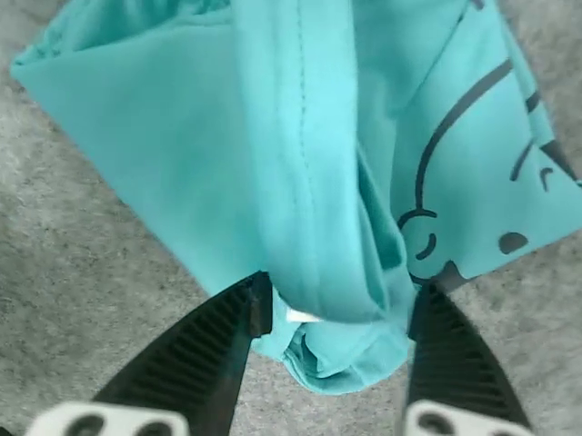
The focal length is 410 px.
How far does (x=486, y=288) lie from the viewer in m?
0.179

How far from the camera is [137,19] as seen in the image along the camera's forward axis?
119 millimetres

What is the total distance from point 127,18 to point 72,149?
6.0 centimetres

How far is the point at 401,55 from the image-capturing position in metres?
0.125

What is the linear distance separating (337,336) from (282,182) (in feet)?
0.186

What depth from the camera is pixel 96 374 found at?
210 millimetres

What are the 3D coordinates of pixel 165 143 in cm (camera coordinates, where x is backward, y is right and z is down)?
(-13.2, -4.3, -2.4)

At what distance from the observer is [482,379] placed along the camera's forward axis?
8.5 cm

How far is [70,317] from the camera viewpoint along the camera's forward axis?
19.3 centimetres

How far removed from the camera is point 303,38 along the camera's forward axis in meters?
0.093

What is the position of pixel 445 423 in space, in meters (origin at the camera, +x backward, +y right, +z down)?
(-0.072, 0.025, 0.036)

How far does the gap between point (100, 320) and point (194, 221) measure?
0.280 feet

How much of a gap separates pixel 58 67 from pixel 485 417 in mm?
137

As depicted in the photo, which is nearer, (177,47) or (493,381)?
(493,381)

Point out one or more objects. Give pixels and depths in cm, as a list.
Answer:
- teal shirt (274,146): 10.5 cm

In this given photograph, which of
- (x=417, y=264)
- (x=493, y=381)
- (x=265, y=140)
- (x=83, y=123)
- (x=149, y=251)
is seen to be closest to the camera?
(x=493, y=381)

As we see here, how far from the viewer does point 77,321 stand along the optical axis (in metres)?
0.193

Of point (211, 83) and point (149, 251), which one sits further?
point (149, 251)
